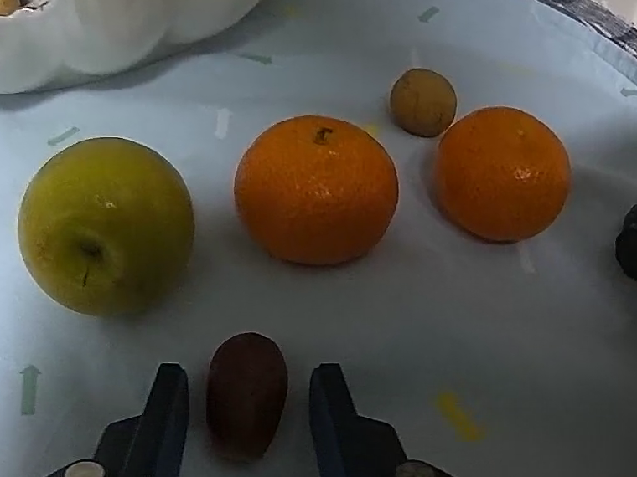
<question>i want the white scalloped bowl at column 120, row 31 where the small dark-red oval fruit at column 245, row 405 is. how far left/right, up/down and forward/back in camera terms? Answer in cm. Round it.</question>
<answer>right 5 centimeters, then down 11 centimeters, then back 6 centimeters</answer>
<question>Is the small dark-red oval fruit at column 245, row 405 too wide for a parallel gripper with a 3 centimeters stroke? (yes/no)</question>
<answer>no</answer>
